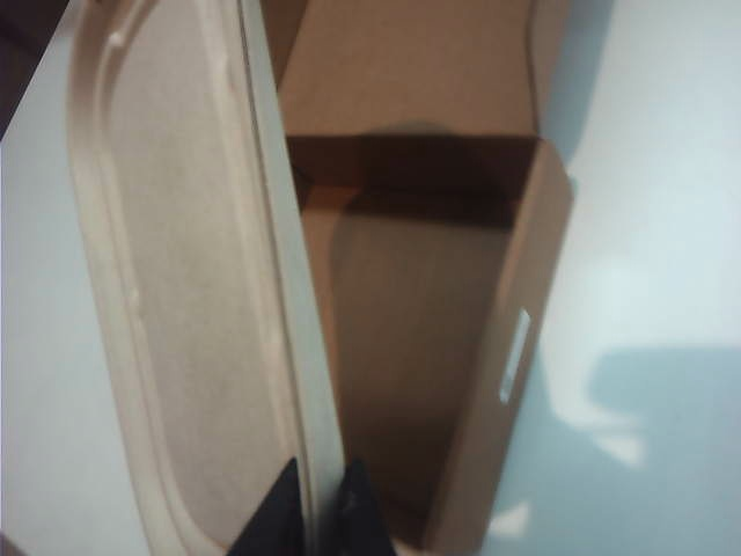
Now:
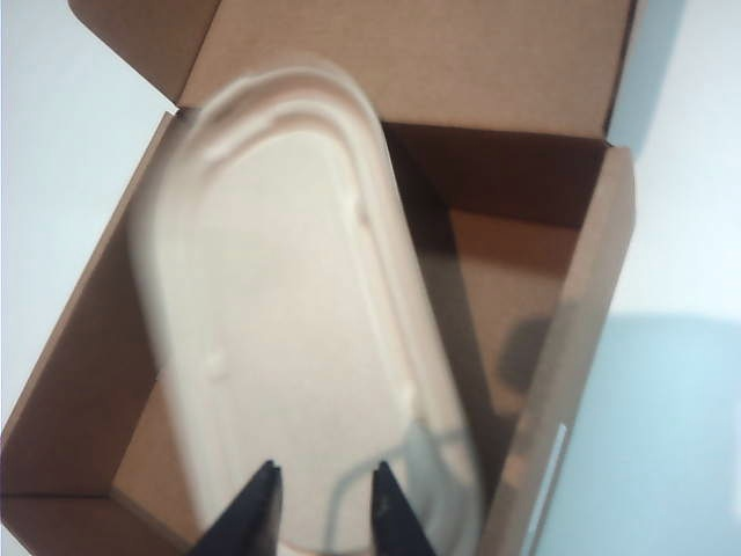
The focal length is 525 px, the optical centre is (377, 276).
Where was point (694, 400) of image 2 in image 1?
[610, 302]
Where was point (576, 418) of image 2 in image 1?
[538, 322]
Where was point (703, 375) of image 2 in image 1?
[616, 286]
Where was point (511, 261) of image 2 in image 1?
[495, 227]
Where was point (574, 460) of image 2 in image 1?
[538, 348]
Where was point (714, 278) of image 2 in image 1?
[623, 226]
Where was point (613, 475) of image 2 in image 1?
[562, 353]
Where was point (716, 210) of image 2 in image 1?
[624, 182]
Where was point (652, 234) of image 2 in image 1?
[585, 202]
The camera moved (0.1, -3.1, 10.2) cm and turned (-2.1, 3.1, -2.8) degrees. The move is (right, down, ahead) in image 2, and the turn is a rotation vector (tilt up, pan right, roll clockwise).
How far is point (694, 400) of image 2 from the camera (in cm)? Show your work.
Same point in image 1: (610, 302)
Lens distortion: small
Corrected for the turn = (610, 302) rotated by (2.1, -3.1, 2.8) degrees = (575, 293)
Shift in x = 575 - 694 = -119 px
Pixels from centre = 575 - 377 = 198 px
Depth = (focal length * move right - pixels from centre * move ahead) / shift = (525 * 0.1 - 198 * 10.2) / (-119) = (52.5 - 2019.6) / (-119) = -1967.1 / (-119) = 16.5 cm
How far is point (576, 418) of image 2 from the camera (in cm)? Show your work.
Same point in image 1: (538, 322)
Lens distortion: small
Corrected for the turn = (538, 322) rotated by (2.1, -3.1, 2.8) degrees = (505, 309)
Shift in y = 309 - 418 = -109 px
Pixels from centre = 309 - 276 = 33 px
Depth = (focal length * move down - pixels from centre * move ahead) / shift = (525 * (-3.1) - 33 * 10.2) / (-109) = (-1627.5 - 336.6) / (-109) = -1964.1 / (-109) = 18.0 cm
